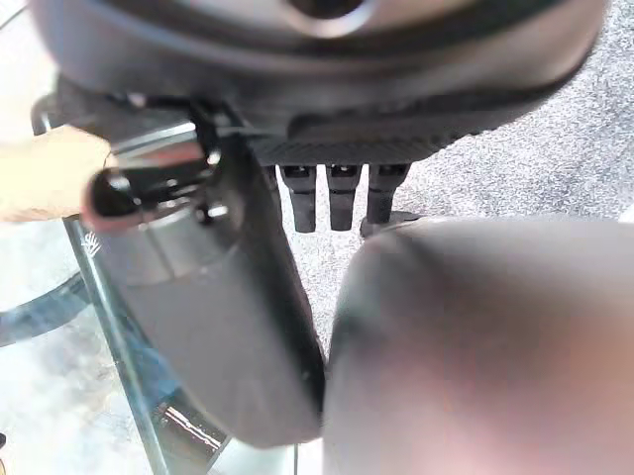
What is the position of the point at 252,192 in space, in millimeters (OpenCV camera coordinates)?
(-13, -11, 62)

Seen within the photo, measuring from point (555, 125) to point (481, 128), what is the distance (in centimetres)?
61.5

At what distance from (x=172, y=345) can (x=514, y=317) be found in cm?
7.5

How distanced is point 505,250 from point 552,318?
0.023m

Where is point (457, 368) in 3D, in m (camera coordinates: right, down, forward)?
(0.029, 0.025, 0.060)

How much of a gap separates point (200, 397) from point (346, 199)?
0.103 metres

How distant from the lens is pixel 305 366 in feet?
0.270

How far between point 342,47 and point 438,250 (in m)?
0.062

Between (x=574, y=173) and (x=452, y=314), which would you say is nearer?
(x=452, y=314)

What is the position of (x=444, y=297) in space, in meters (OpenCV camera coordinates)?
(0.033, 0.013, 0.075)

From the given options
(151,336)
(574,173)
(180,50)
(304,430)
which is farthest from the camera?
(574,173)

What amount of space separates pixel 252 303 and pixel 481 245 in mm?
64

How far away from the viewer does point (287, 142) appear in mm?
64

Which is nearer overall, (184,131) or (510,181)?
(184,131)

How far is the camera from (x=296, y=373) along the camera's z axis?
81 millimetres

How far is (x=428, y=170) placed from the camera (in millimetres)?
583

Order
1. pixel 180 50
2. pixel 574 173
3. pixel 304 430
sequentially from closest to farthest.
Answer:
pixel 180 50, pixel 304 430, pixel 574 173

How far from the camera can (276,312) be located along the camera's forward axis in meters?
0.071

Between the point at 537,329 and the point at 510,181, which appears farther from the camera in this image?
the point at 510,181

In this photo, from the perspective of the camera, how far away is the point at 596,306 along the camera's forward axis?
0.200ft

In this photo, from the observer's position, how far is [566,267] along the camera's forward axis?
7.1cm

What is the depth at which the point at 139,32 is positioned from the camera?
4.2cm

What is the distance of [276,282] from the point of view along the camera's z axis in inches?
2.75
